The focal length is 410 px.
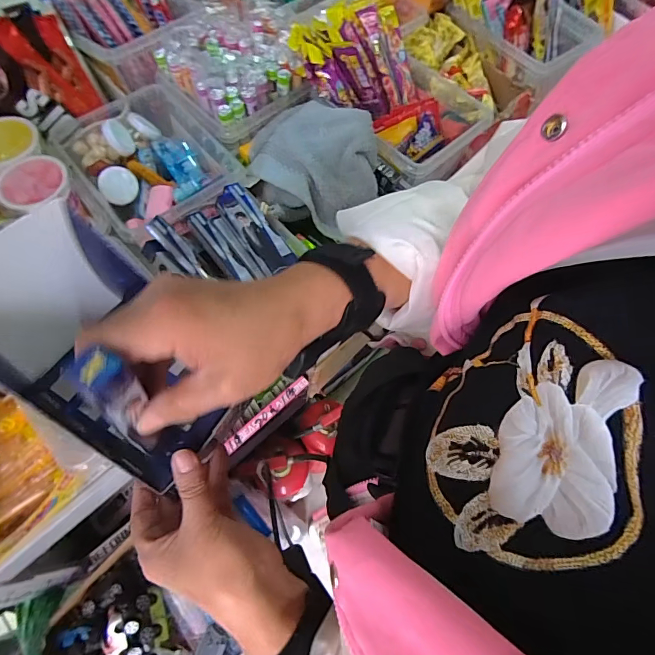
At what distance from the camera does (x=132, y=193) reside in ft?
1.563

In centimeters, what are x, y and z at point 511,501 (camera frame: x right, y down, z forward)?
(8.4, 8.0, 18.9)

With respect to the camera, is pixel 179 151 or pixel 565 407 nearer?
pixel 565 407

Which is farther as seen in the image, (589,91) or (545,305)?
(545,305)

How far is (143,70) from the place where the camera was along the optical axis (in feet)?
1.994

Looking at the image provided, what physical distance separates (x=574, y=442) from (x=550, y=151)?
0.412 ft

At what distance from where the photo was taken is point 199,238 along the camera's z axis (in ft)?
1.461

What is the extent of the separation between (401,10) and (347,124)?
0.356 m

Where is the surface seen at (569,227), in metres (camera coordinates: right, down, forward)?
(0.091, -0.038, 0.156)

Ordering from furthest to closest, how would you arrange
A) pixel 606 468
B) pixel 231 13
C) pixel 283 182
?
1. pixel 231 13
2. pixel 283 182
3. pixel 606 468

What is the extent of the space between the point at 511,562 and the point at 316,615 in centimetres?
15.0

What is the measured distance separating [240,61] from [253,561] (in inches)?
21.61

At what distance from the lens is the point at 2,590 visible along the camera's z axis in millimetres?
439

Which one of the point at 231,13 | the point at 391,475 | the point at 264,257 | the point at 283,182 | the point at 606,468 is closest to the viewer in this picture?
the point at 606,468

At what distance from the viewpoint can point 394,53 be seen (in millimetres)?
565

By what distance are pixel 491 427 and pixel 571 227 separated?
11.0 centimetres

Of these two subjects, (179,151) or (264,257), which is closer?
(264,257)

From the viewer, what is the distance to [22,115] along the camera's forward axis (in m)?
0.471

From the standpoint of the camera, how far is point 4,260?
0.237 metres

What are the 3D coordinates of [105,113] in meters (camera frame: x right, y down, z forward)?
(-0.283, -0.273, 0.511)

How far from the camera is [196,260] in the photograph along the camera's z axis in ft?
1.399

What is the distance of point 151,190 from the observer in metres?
0.488

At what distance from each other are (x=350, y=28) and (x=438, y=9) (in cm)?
23.2
